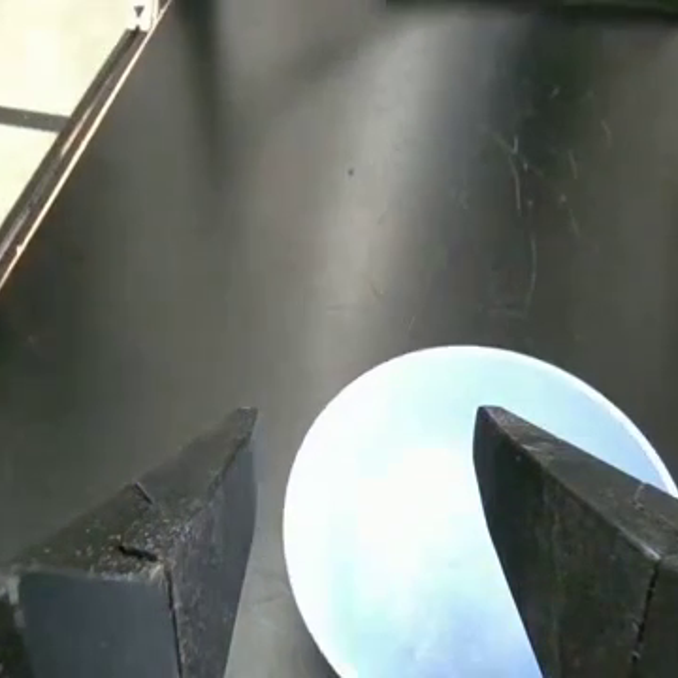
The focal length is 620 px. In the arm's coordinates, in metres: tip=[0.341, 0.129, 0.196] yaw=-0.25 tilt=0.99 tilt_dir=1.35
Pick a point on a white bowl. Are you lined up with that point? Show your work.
White bowl: pixel (392, 564)
Going straight down, the gripper lands at: (365, 638)
Offset right in the image ≈ 0.014 m
Offset up in the image ≈ 0.035 m
Image right, in the arm's axes = (cos(yaw), sin(yaw)) = (cos(-0.25), sin(-0.25)) = (0.969, -0.247)
Image up, in the arm's axes = (-sin(yaw), cos(yaw)) = (0.247, 0.969)
Move = offset right × image right + offset up × image up = 0.014 × (0.969, -0.247) + 0.035 × (0.247, 0.969) = (0.022, 0.030) m
Target = tip + move = (0.341, 0.129) + (0.022, 0.030) = (0.363, 0.159) m
Distance to move = √(0.022² + 0.030²) = 0.037 m
Lined up (within 0.02 m)? 0.037 ≥ 0.02, so no
